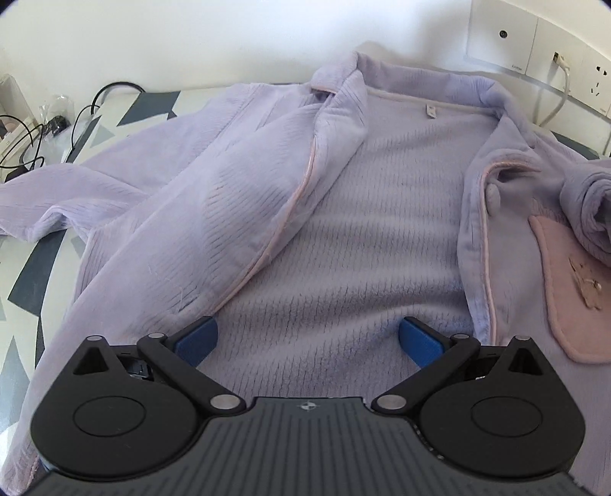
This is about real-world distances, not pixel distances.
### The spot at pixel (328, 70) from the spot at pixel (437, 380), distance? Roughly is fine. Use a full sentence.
Between the spot at pixel (328, 70) and the spot at pixel (437, 380), the distance is 29 cm.

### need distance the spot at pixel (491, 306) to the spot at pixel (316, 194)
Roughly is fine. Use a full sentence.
The vector from the spot at pixel (491, 306) to the spot at pixel (316, 194) has a length of 13 cm.

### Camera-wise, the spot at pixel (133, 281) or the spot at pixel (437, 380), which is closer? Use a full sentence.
For the spot at pixel (133, 281) versus the spot at pixel (437, 380), closer to the camera is the spot at pixel (437, 380).

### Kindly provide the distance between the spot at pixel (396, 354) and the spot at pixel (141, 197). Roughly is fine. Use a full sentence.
A straight line from the spot at pixel (396, 354) to the spot at pixel (141, 197) would be 22 cm long.

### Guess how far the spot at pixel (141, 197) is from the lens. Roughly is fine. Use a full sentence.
From the viewpoint of this photo, the spot at pixel (141, 197) is 20 cm away.

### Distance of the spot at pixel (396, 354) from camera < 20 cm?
yes

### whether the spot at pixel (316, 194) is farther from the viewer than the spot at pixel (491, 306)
yes

